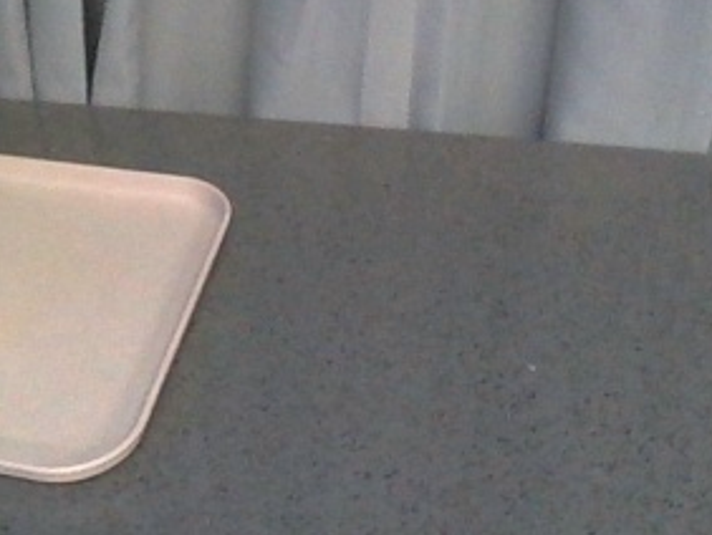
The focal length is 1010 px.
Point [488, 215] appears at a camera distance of 57.4 centimeters.
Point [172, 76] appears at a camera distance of 65.7 centimeters.
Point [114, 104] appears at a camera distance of 66.4 centimeters.
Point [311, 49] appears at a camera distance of 60.6 centimeters.
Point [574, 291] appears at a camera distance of 52.0 centimeters.
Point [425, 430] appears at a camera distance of 43.6 centimeters.
